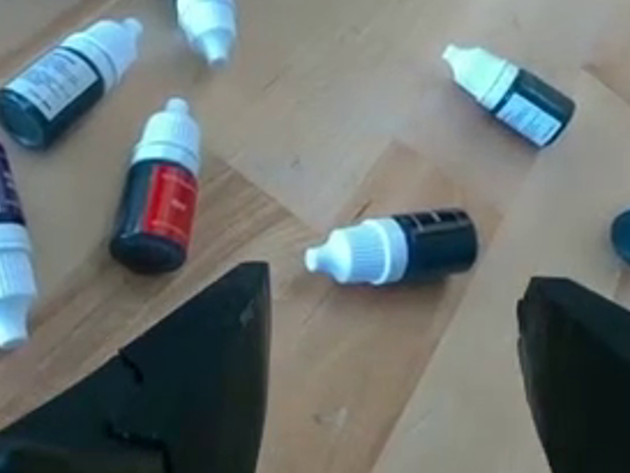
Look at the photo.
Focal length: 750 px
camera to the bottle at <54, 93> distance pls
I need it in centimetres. roughly 19.1 centimetres
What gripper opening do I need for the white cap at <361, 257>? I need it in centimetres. roughly 1.6 centimetres
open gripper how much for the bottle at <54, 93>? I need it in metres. roughly 0.018 metres
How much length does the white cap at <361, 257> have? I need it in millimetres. roughly 28 millimetres
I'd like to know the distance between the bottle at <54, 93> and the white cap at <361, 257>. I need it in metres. roughly 0.091 metres
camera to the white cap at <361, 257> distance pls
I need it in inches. roughly 8.0 inches
